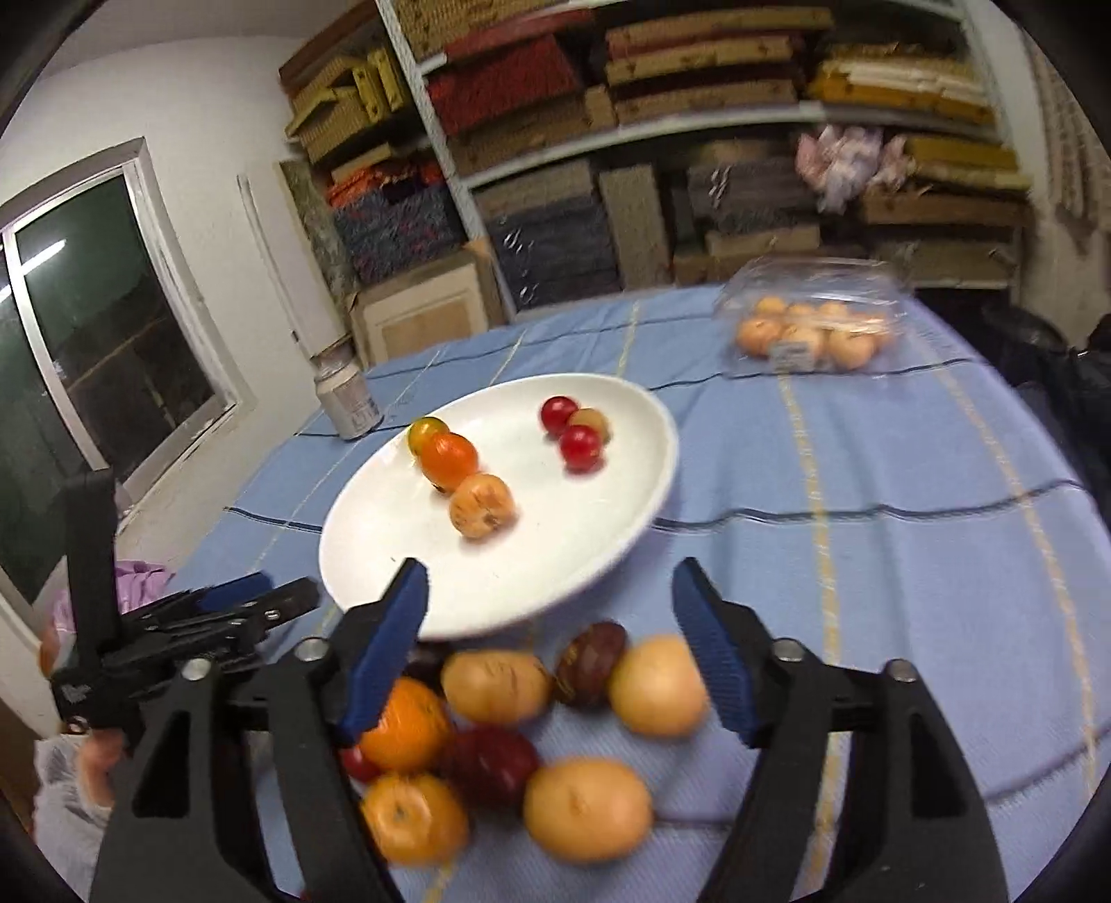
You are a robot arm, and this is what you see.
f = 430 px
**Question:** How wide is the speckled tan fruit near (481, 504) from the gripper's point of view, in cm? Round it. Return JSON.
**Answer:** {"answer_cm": 4}

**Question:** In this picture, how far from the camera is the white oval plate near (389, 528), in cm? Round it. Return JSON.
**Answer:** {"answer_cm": 31}

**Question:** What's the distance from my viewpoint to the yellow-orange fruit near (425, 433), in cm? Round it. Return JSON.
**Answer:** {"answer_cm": 31}

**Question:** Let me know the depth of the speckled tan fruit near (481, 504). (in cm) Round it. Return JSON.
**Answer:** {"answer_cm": 26}

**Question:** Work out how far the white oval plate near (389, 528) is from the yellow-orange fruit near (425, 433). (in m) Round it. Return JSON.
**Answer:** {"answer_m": 0.08}

